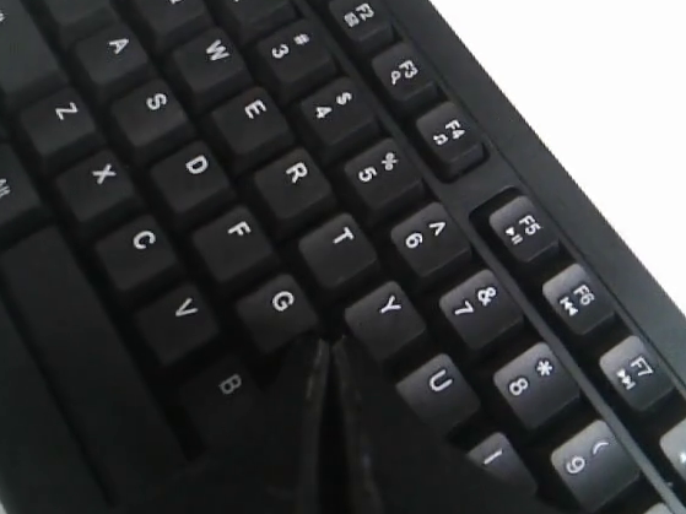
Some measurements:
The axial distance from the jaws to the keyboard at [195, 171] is 35 mm.
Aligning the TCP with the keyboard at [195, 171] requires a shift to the left.
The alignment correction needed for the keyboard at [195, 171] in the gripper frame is 30 mm left and 41 mm up.
